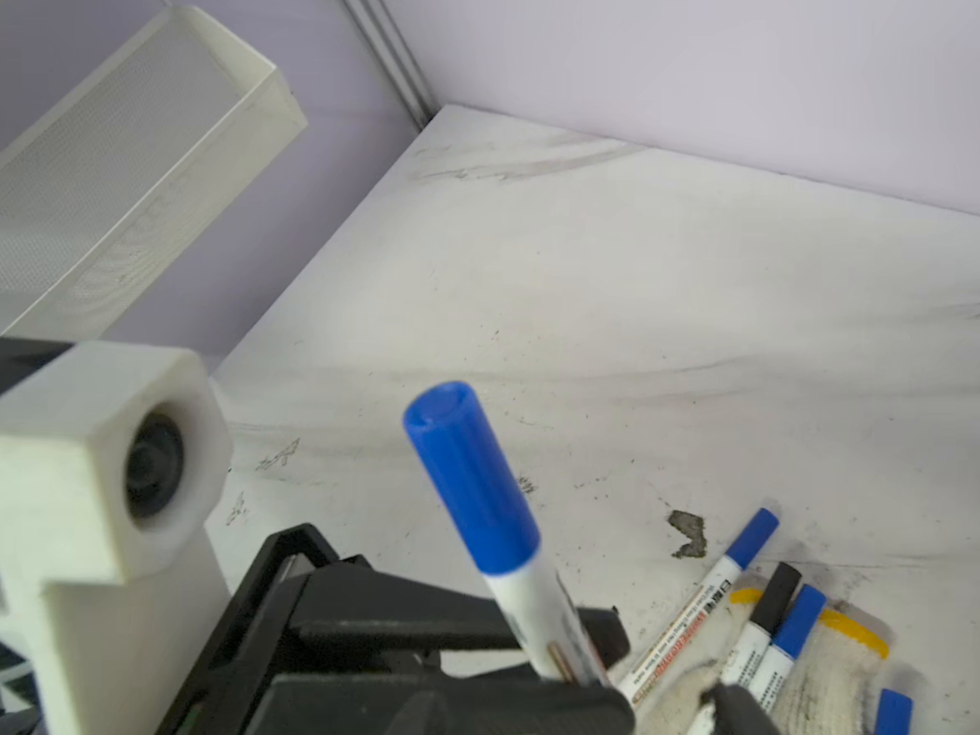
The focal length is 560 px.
In top-left-origin pixel coordinates, is the y of the blue cap at x=445, y=422 minus the y of the black cap at x=767, y=612 positive or negative?
(A) negative
(B) positive
(A) negative

Coming at the black cap at x=767, y=612 from the side opposite the gripper: is that from the left or right in the image?
(A) right
(B) left
(A) right

For a viewer looking at a mirror reflection of this photo, which item sits on the left-hand side, the blue cap at x=445, y=422 or the black cap at x=767, y=612?
(A) the blue cap
(B) the black cap
(B) the black cap

If a radar at the camera scanned the scene, which of the blue cap at x=445, y=422 or the black cap at x=767, y=612 would give the longer echo delay?
(A) the black cap
(B) the blue cap
(A) the black cap

Suppose scene points in front of the lens get negative z values. Which object's z is the maximum of the two, the black cap at x=767, y=612 or the blue cap at x=445, y=422?
(A) the black cap
(B) the blue cap
(B) the blue cap

